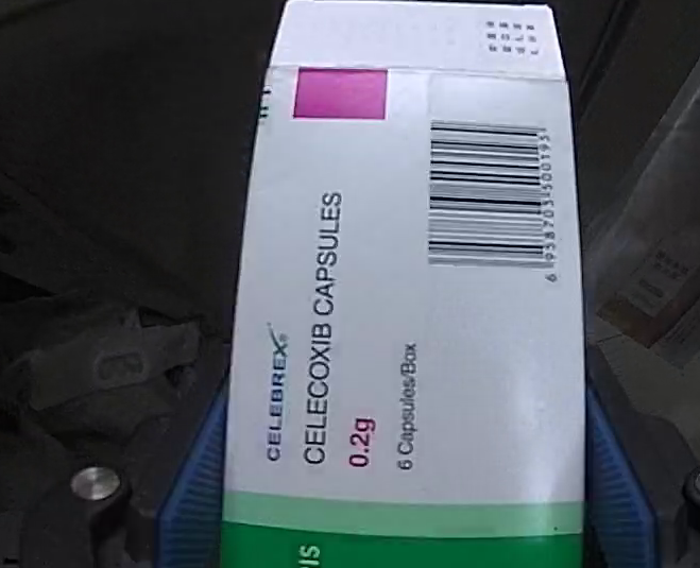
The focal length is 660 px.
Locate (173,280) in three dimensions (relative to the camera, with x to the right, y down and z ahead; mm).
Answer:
(-142, 0, 511)

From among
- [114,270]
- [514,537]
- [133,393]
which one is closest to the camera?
[514,537]

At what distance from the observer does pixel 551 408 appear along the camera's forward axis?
0.293ft

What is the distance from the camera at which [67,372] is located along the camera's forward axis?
0.542 m

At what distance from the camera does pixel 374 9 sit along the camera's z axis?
10.6 centimetres

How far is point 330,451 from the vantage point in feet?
0.297

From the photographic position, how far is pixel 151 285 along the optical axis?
0.508 meters

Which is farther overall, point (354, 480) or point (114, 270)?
point (114, 270)

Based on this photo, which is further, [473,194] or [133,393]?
[133,393]

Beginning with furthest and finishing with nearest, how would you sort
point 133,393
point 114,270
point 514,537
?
point 133,393 > point 114,270 > point 514,537

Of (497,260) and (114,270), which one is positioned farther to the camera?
(114,270)

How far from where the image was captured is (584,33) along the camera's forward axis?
0.255 m

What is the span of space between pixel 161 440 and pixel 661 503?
0.225 ft

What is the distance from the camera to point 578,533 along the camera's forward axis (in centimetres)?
8.6

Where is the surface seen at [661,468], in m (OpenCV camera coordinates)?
(0.041, 0.026, 0.079)

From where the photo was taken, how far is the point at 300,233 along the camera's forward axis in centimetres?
9.7

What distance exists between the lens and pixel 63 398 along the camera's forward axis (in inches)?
21.15

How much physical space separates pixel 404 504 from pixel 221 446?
0.029 metres

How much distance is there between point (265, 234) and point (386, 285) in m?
0.020

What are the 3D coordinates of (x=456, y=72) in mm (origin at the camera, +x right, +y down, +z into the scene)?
(17, -35, 102)

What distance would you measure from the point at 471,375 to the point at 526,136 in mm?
39

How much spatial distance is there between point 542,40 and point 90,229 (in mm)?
314
